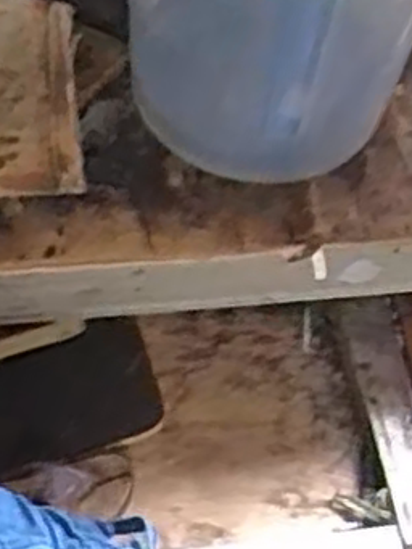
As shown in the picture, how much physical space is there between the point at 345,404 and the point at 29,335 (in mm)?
450

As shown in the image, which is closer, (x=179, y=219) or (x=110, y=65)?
(x=179, y=219)

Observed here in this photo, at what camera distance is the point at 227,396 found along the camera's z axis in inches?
59.09

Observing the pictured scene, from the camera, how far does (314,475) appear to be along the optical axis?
1438 mm

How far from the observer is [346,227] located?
667 millimetres

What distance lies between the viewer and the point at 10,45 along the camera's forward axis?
0.639 metres

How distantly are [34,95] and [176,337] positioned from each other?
3.013ft

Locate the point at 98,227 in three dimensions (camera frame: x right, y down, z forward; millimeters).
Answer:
(-66, -29, 644)

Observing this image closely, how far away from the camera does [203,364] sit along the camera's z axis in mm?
1504

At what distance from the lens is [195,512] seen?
1393 mm

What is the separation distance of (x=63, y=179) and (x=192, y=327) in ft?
3.100

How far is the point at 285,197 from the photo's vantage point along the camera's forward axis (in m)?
0.653

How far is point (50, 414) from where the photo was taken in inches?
55.93

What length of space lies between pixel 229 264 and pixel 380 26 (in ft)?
0.553

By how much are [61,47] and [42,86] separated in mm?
30

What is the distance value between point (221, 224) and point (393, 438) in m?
0.868

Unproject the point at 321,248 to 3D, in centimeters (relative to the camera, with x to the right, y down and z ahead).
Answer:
(7.0, -1.6, 65.5)

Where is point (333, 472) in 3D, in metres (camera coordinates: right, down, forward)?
(0.170, 0.265, 1.439)

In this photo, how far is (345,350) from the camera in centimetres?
151.7
